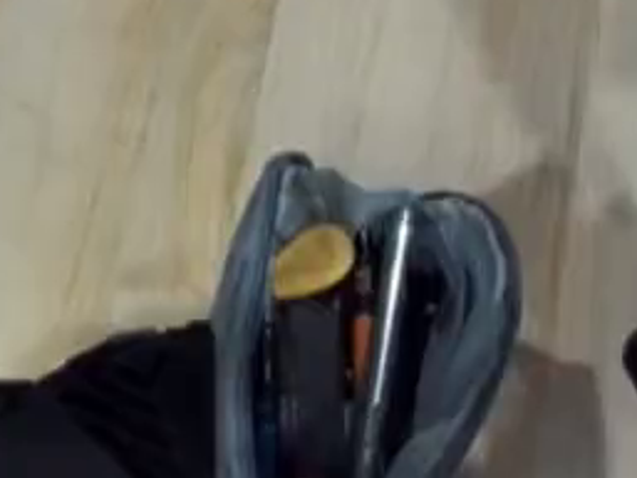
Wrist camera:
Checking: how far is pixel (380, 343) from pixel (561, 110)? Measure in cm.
13.8 cm
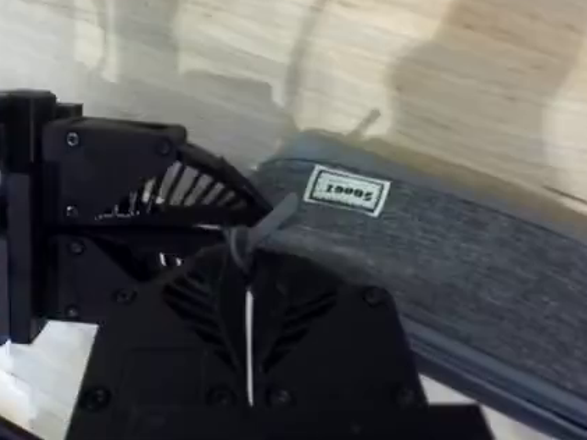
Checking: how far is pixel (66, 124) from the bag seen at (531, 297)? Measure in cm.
19.8 cm
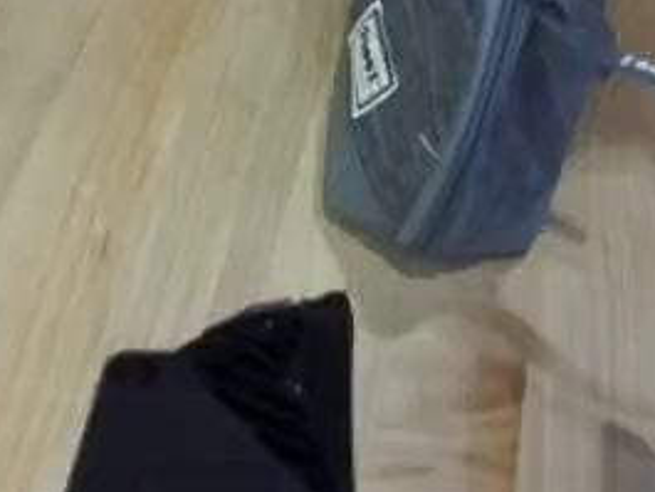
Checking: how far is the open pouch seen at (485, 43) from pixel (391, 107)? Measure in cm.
4.4 cm
